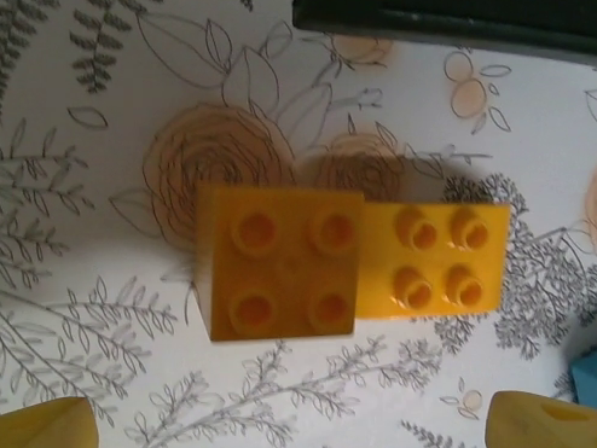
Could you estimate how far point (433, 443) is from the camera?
0.531 ft

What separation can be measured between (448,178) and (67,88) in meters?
0.111

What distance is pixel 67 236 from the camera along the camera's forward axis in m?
0.118

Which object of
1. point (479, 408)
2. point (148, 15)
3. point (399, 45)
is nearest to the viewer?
point (148, 15)

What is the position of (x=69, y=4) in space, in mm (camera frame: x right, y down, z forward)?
(-55, -53, 112)

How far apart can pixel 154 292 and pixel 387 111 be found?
84 mm

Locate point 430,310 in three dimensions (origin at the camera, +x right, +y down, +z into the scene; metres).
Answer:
(0.037, 0.024, 0.131)

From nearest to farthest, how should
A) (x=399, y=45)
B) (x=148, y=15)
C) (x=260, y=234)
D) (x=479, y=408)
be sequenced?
(x=260, y=234), (x=148, y=15), (x=399, y=45), (x=479, y=408)

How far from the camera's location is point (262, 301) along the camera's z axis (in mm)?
94

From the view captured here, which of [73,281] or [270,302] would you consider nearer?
[270,302]

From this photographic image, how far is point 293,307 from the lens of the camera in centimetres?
9.6

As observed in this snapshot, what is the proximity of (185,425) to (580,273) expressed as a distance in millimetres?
146

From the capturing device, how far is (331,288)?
99 mm

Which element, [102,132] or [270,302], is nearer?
[270,302]

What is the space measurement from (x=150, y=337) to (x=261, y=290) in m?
0.052

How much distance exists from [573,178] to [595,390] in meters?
0.074

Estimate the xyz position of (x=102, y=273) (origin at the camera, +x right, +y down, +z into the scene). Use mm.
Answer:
(-52, 13, 122)

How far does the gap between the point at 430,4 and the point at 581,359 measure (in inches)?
5.55

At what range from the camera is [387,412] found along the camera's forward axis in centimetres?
15.4

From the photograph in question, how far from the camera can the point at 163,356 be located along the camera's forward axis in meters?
0.130

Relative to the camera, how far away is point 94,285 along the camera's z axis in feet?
0.399

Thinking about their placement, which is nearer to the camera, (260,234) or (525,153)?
(260,234)

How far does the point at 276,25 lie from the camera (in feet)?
0.418
